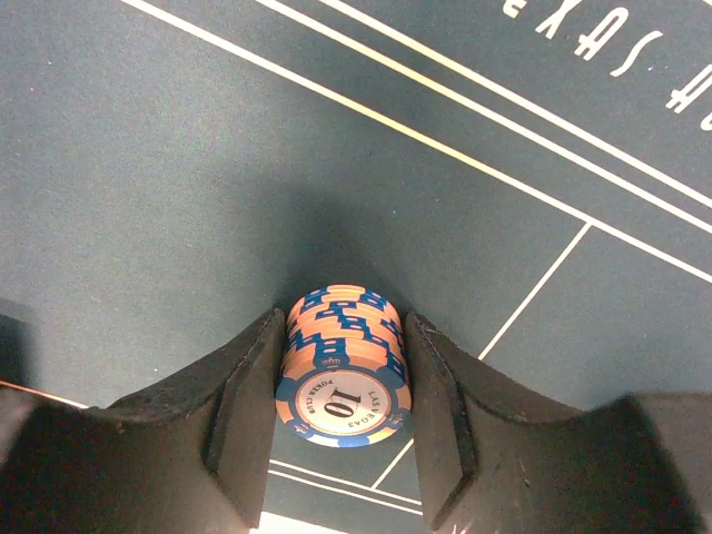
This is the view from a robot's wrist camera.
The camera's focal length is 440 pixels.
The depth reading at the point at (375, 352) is 0.12 m.
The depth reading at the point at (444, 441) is 0.09 m.
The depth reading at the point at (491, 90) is 0.11 m.
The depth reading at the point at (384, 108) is 0.11 m.
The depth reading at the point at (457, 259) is 0.14 m.
